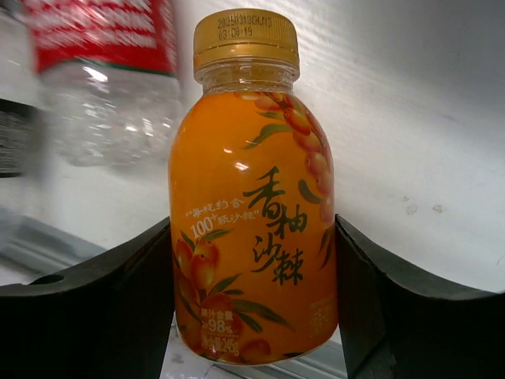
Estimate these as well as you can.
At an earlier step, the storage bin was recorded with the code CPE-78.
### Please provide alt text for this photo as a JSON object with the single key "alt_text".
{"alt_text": "An orange bottle with a gold cap and fruit artwork between two dark gripper fingers, with a red-labelled clear bottle nearby."}

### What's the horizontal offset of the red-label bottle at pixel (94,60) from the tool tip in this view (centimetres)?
left by 6.6 centimeters

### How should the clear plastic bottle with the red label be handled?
Grip it gently around its body so that the thin plastic is not crushed.

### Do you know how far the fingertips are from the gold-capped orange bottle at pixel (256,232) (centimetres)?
5.1 centimeters

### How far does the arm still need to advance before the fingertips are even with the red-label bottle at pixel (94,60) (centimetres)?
4.2 centimeters

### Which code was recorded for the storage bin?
The code recorded for the storage bin was CPE-78.

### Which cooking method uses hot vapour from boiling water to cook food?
Steaming

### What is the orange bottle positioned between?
Two dark gripper fingers

